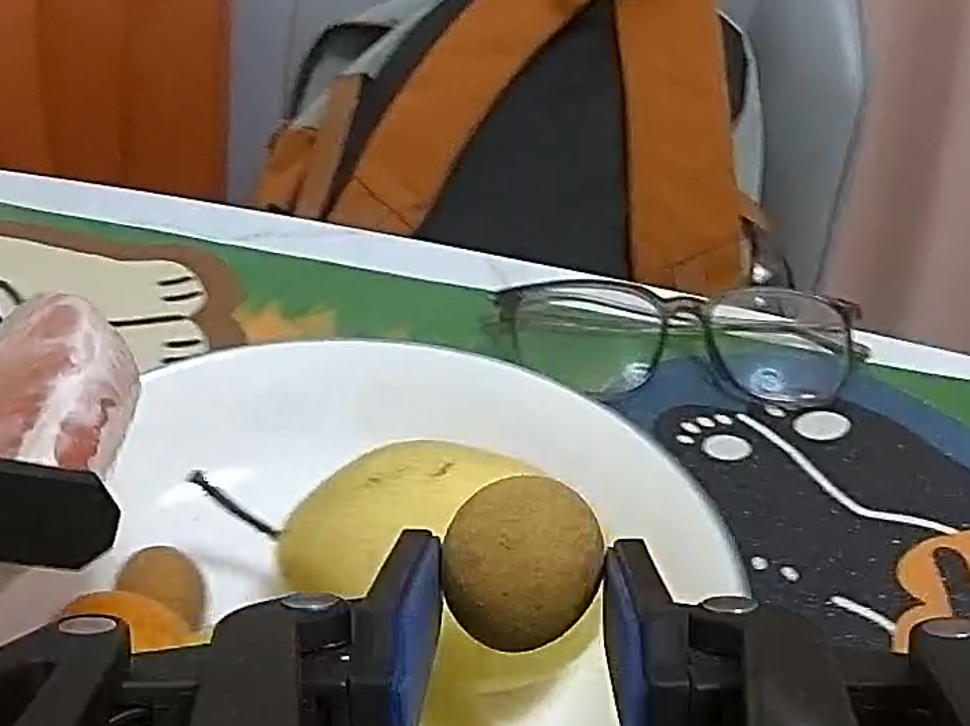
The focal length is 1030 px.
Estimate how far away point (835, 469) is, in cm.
32.9
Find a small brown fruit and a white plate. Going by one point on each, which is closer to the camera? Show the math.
Small brown fruit: pixel (526, 547), depth ≈ 14.0 cm
White plate: pixel (259, 418), depth ≈ 29.7 cm
Depths: 14.0 < 29.7
Closer: small brown fruit
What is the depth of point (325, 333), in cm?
39.3
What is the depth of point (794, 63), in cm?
66.7
